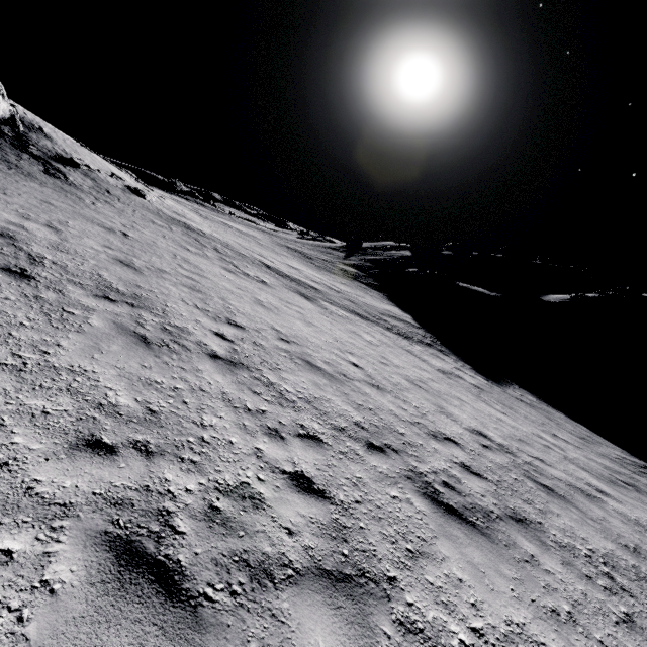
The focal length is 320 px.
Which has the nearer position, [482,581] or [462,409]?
[482,581]

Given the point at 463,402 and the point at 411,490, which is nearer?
the point at 411,490

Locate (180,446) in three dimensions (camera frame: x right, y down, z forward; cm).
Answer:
(-165, 141, 372)

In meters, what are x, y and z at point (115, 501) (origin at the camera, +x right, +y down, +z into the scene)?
(-1.80, 1.55, 2.81)

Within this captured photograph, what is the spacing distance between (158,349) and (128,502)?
3085mm

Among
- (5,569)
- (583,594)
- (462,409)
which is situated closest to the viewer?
(5,569)

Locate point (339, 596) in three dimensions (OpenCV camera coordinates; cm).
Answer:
(14, 247, 292)

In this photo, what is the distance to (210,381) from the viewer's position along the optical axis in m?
5.30

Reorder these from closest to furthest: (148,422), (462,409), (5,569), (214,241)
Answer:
(5,569)
(148,422)
(462,409)
(214,241)

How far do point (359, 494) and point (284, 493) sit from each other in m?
1.15

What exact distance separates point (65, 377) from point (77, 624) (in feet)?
9.06

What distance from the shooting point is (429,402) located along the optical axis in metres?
9.47

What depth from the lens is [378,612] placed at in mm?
2953

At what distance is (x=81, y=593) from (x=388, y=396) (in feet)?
23.3

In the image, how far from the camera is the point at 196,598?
2414mm

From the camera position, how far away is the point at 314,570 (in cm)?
305

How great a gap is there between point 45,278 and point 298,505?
6.16 meters

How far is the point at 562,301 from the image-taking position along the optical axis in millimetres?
32094

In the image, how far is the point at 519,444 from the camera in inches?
377

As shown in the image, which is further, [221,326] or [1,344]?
[221,326]

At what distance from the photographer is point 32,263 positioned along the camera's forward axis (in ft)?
20.9

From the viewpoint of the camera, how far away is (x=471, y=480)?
6172mm

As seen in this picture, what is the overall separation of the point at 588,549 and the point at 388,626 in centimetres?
516
